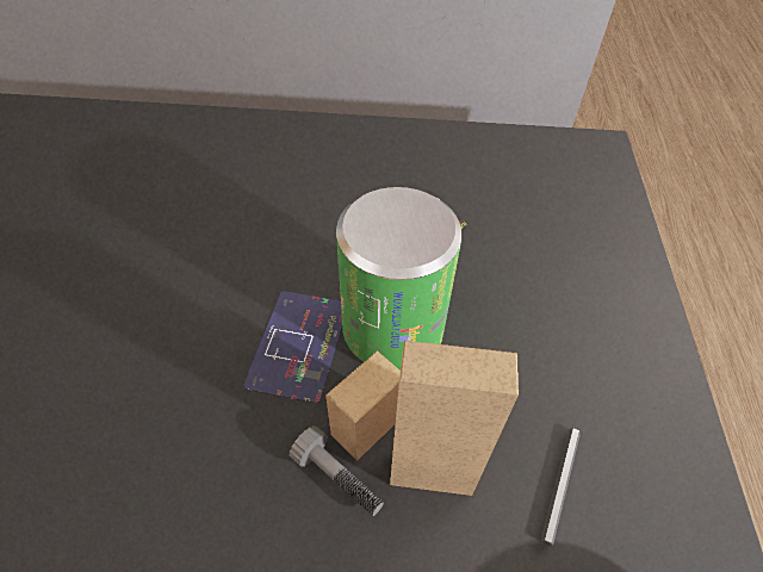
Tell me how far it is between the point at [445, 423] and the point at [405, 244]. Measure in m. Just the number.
0.10
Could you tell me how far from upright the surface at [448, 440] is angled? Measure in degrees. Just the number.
0
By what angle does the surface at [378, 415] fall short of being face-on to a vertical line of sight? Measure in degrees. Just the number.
90
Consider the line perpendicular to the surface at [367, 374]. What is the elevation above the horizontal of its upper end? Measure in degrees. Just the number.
90
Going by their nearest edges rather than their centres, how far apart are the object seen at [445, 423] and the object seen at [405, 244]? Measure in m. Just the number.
0.06
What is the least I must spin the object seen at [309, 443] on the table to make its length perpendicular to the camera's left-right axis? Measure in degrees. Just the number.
50
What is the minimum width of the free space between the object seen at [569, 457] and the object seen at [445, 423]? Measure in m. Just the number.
0.04
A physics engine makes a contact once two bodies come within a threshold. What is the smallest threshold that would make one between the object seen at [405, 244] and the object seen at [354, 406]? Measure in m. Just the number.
0.02
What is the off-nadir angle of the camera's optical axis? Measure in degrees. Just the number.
38
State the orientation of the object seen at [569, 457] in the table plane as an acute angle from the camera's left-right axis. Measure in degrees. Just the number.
66
